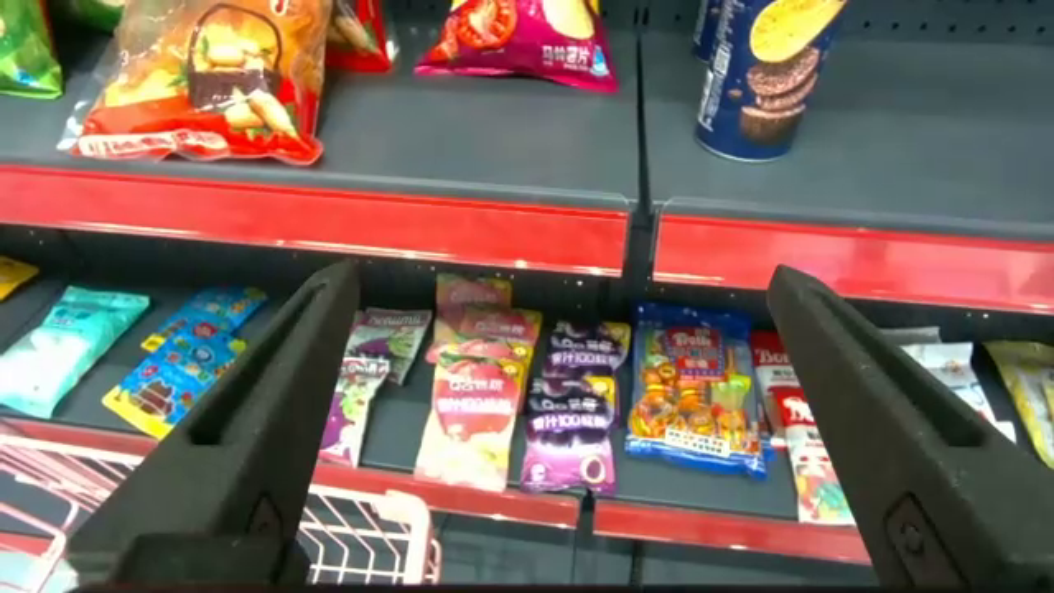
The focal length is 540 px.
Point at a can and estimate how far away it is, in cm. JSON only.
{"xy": [774, 35], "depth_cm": 31.6}
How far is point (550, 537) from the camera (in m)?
0.705
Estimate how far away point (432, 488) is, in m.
0.642
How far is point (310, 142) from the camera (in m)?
0.365
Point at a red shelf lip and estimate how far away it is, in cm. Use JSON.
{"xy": [364, 223], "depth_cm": 35.4}
